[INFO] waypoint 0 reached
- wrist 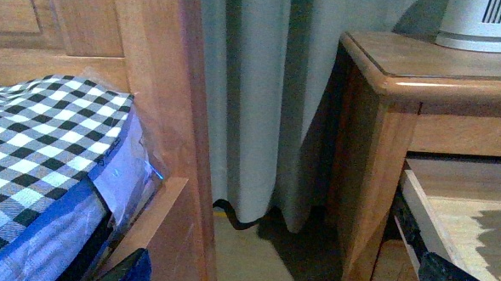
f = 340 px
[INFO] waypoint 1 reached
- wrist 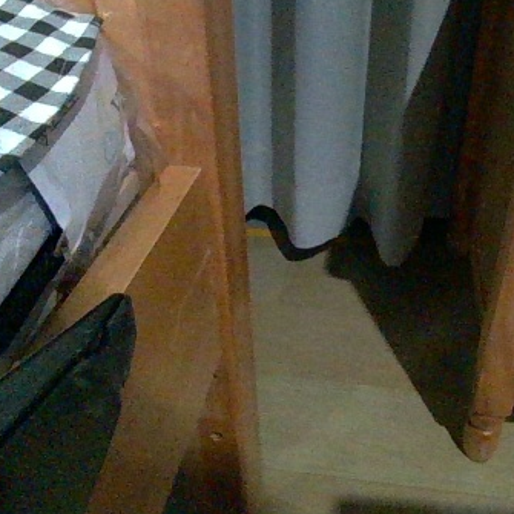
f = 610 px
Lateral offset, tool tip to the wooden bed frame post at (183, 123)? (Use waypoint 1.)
left by 0.087 m
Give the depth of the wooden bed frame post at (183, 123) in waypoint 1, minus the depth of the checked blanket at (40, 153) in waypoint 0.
0.131 m
